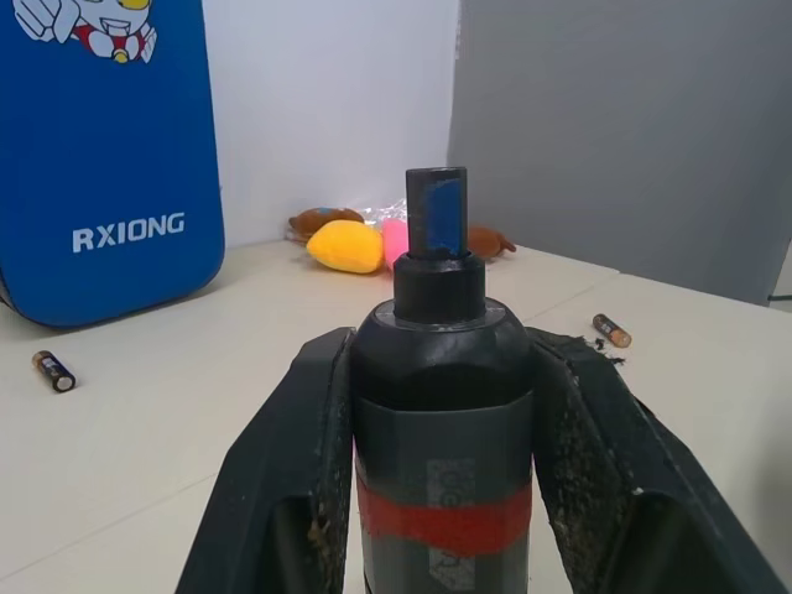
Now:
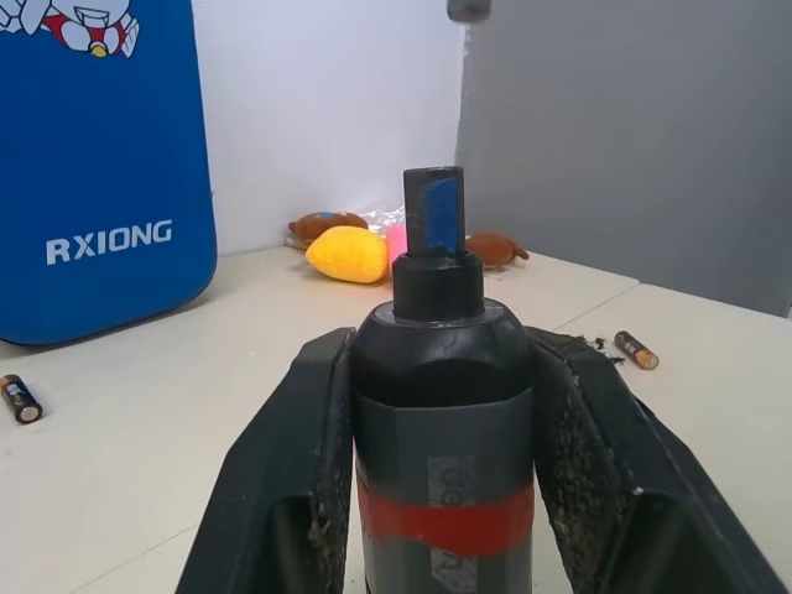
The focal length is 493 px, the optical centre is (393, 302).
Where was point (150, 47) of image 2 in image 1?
[166, 54]
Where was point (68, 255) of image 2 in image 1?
[92, 244]
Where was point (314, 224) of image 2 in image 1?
[314, 219]
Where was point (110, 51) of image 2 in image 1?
[131, 57]
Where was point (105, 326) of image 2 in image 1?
[123, 310]
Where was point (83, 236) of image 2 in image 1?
[105, 227]
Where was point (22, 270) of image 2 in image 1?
[51, 257]
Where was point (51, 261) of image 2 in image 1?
[77, 249]
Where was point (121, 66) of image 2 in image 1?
[139, 71]
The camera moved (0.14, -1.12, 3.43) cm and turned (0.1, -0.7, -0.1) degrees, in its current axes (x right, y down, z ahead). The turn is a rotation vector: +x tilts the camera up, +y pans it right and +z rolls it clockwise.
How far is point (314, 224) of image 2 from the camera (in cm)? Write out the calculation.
Same point in image 1: (314, 219)
Lens distortion: small
Corrected for the turn = (314, 219) rotated by (-0.1, 0.7, 0.1) degrees = (320, 220)
Disparity in x = 320 - 314 = 6 px, too small to triangulate
Depth by eye ≈ 58.3 cm
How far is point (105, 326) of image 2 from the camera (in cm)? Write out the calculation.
Same point in image 1: (123, 310)
Lens distortion: small
Corrected for the turn = (123, 310) rotated by (-0.1, 0.7, 0.1) degrees = (131, 310)
Disparity in x = 131 - 105 = 26 px
Pixels from centre = 131 - 393 = -262 px
Depth = (focal length * move right - pixels from centre * move ahead) / disparity = (493 * 0.14 - (-262) * 3.43) / 26 = (69.02 - (-898.66)) / 26 = 967.68 / 26 = 37.2 cm
